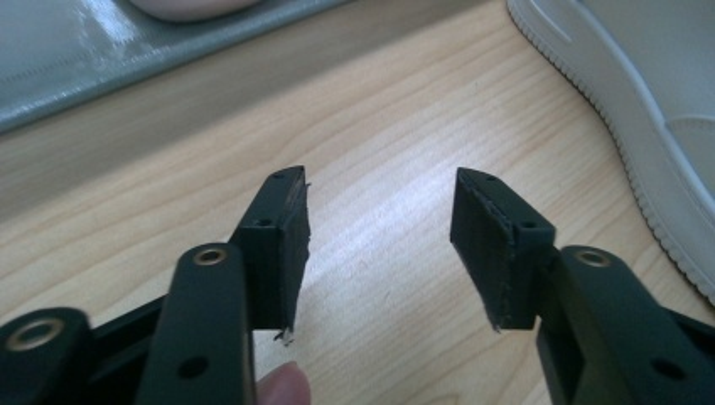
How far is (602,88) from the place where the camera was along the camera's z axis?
7.58 inches

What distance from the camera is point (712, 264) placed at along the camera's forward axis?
0.482ft

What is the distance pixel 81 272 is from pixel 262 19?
155mm

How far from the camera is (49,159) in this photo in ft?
0.516

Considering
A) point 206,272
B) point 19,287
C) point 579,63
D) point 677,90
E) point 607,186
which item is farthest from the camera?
point 579,63

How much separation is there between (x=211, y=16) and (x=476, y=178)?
17.1 centimetres

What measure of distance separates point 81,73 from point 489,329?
0.219 m

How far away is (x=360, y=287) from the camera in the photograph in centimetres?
14.4

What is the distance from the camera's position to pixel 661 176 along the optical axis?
0.163m

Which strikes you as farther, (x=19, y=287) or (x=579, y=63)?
(x=579, y=63)

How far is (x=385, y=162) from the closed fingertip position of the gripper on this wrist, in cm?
6.8

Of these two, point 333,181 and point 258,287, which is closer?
point 258,287

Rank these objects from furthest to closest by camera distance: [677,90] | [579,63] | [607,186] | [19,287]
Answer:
[579,63] → [607,186] → [677,90] → [19,287]

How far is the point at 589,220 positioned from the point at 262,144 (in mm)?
157

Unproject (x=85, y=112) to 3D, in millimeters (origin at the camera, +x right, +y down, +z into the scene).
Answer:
(-128, -43, 170)

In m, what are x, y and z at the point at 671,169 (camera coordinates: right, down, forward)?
(0.136, -0.014, 0.157)

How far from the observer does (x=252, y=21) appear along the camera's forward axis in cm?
20.3

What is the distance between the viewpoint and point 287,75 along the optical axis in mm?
194

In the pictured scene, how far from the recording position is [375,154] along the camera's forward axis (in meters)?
0.175

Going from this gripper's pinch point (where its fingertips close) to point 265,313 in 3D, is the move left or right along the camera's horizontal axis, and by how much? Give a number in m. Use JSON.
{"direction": "left", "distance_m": 0.026}

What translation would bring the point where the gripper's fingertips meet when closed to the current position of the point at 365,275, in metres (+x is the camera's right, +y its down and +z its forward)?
(-0.002, 0.034, 0.039)

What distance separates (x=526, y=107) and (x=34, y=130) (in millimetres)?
242

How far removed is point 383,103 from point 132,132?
12.2 cm

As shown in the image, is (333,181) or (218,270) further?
(333,181)

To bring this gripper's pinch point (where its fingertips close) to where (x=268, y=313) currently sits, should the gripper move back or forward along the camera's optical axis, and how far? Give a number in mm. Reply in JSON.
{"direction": "back", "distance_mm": 25}

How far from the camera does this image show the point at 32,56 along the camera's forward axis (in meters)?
0.180

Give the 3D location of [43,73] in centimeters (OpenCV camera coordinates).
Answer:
(-15.1, -6.2, 17.4)
